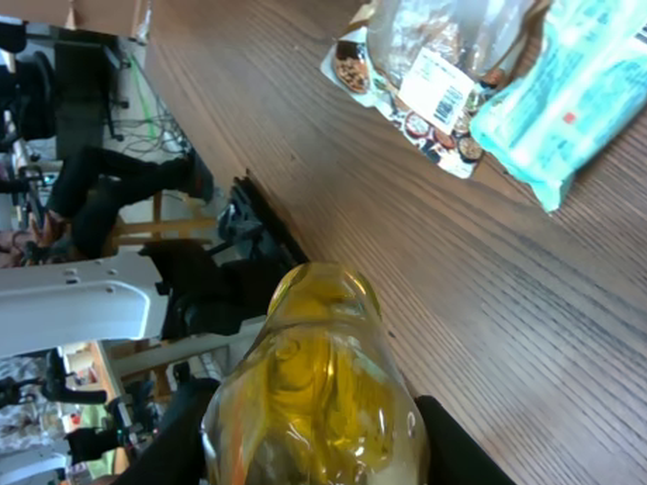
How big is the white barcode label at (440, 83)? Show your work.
True size: about 3.9 cm
Edges: (420, 116), (452, 65)
Size in the image = sqrt((452 - 420)^2 + (116 - 65)^2) = 60 px
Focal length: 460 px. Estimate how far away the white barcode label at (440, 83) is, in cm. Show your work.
Distance = focal length * true size / size in the image = 460 * 3.9 / 60 = 29.9 cm
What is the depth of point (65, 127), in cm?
370.9
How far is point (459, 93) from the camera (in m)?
0.298
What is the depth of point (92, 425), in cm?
133.9
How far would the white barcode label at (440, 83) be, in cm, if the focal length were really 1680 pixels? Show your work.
Distance = focal length * true size / size in the image = 1680 * 3.9 / 60 = 109.2 cm
